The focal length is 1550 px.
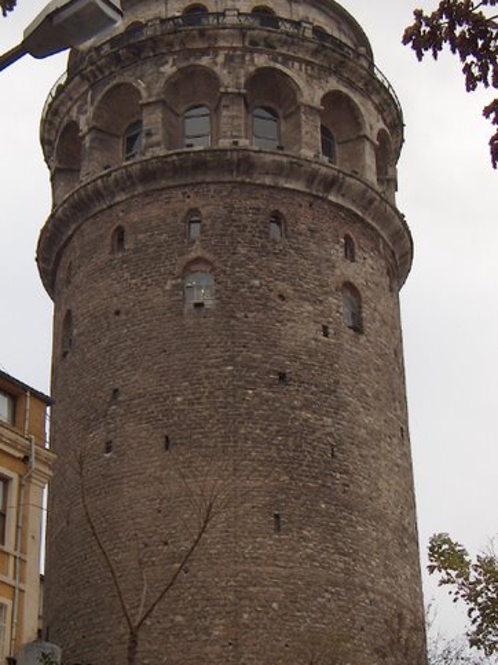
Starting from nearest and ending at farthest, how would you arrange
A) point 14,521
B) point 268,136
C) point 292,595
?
point 14,521, point 292,595, point 268,136

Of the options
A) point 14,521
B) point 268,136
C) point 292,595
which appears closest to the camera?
point 14,521

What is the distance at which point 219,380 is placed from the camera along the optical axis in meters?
36.7

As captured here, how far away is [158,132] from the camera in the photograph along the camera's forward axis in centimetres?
4042

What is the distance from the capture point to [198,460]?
35627 millimetres

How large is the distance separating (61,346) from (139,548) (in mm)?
7670

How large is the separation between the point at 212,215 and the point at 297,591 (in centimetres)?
1005

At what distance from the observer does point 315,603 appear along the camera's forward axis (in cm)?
3448

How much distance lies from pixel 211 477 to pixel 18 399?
843cm

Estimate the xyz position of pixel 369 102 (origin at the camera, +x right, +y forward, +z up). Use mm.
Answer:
(3335, 43050, 6367)

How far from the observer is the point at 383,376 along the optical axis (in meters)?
39.3

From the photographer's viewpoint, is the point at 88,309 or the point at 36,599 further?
the point at 88,309

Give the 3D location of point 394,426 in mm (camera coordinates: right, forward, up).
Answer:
(3644, 38964, -2350)

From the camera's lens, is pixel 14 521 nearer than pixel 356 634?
Yes

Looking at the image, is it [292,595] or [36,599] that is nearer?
[36,599]

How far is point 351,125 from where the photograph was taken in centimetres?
4235

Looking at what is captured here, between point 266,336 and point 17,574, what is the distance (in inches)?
497

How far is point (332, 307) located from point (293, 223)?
8.05ft

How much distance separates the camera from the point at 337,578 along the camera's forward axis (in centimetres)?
3505

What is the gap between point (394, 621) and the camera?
3593 centimetres

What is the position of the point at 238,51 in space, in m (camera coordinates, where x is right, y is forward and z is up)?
(-0.27, 41.14, 7.44)

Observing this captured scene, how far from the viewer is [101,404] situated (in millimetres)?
37797

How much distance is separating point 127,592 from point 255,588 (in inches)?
116
